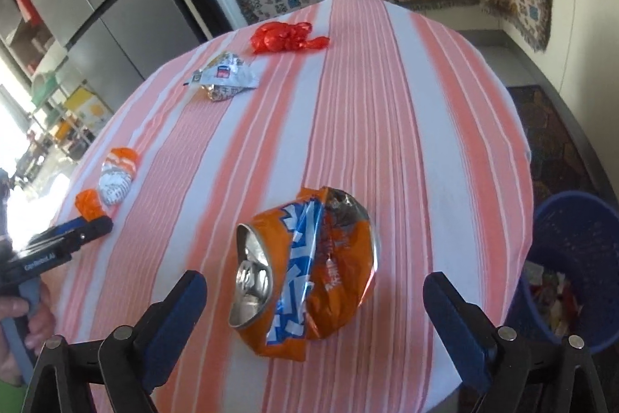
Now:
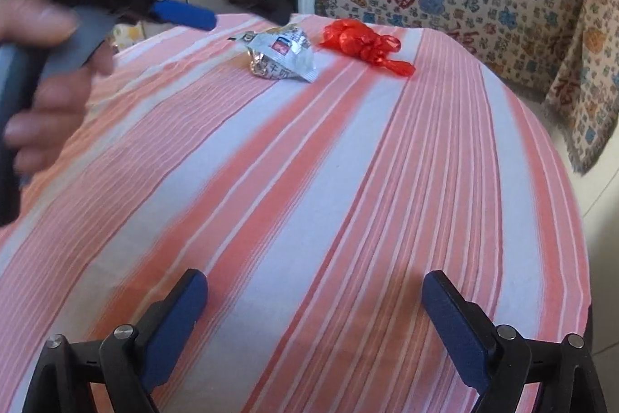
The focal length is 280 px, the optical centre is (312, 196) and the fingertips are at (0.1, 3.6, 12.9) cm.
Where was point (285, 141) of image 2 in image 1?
[252, 138]
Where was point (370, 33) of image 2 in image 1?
[285, 27]
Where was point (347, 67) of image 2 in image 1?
[280, 62]
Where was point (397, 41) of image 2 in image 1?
[308, 24]
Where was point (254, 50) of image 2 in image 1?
[206, 84]
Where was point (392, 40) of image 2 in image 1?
[304, 25]
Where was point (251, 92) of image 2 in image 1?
[218, 114]
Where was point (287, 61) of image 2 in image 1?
[232, 81]
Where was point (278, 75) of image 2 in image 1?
[231, 93]
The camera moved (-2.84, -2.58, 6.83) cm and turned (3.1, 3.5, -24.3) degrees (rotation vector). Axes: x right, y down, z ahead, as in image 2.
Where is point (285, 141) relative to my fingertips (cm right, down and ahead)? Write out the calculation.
Same point in image 1: (252, 138)
Lens distortion: small
With the camera's turn undone = (252, 138) rotated by (-3.1, -3.5, 24.3) degrees = (261, 130)
Shift in x = 261 - 285 = -24 px
Pixels from centre = 261 - 312 = -51 px
Depth = (focal length × move right - pixels from centre × move ahead) / shift = (280 × (-2.84) - (-51) × 6.83) / (-24) = (-795.2 - (-348.33)) / (-24) = -446.87 / (-24) = 18.6 cm
Right of the camera = (x - centre x) × depth / focal length = (285 - 312) × 18.6 / 280 = -1.8 cm
Down from the camera = (y - centre y) × depth / focal length = (141 - 196) × 18.6 / 280 = -3.7 cm
Offset = (right, down, depth) - fingertips = (-1.8, -3.7, 18.6) - (0.1, 3.6, 12.9) = (-1.9, -7.3, 5.7) cm
Would closing now pinch that exact spot? no
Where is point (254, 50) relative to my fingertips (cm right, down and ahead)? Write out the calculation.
Same point in image 1: (206, 84)
Lens distortion: too large to triangulate
Depth by eye ≈ 22.3 cm
Right of the camera ≈ -5.2 cm
Down from the camera ≈ -13.1 cm
Offset = (right, down, depth) - fingertips = (-5.2, -13.1, 22.3) - (0.1, 3.6, 12.9) = (-5.3, -16.7, 9.4) cm
Would closing now pinch that exact spot? no
